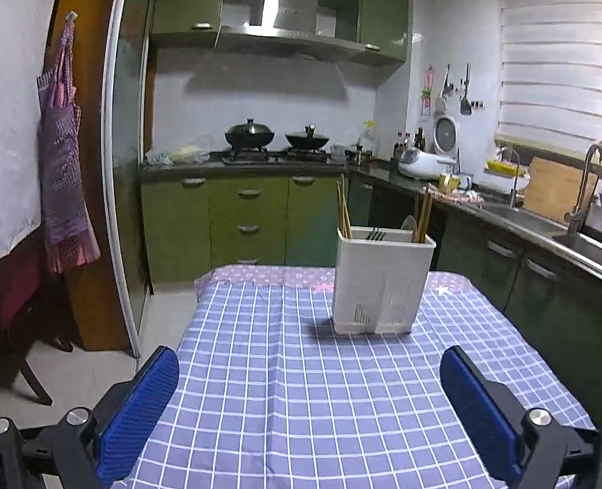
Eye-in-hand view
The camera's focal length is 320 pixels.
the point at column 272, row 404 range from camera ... 14 inches.
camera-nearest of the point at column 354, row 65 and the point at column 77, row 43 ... The point at column 77, row 43.
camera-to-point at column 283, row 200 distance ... 76 inches.
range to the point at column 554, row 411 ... 12 inches.
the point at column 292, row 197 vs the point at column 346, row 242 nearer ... The point at column 346, row 242.
